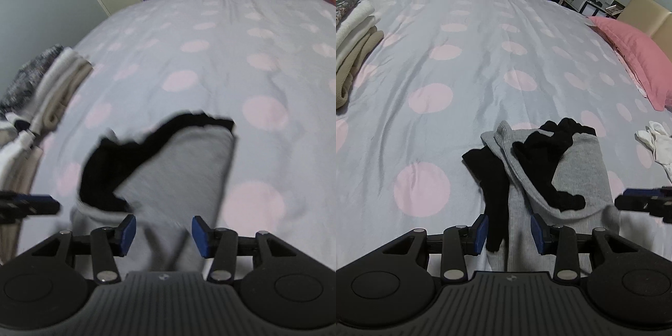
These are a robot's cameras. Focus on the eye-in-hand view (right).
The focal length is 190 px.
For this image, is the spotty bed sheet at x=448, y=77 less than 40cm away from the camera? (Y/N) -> Y
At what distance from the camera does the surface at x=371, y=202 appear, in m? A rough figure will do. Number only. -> 0.19
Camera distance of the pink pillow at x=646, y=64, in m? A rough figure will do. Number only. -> 0.64
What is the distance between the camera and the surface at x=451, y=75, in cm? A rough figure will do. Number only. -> 32
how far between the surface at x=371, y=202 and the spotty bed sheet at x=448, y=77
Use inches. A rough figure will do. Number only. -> 10
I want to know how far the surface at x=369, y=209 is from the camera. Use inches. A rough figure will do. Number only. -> 7
